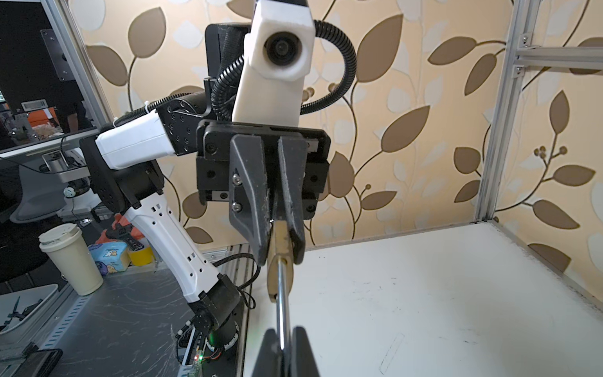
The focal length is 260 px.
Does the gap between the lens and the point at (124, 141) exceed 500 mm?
No.
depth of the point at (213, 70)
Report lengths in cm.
25.5
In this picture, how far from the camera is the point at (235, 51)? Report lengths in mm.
230
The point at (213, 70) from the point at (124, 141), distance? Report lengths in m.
0.187
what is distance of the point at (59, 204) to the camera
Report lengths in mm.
1434
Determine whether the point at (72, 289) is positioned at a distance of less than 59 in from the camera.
Yes.
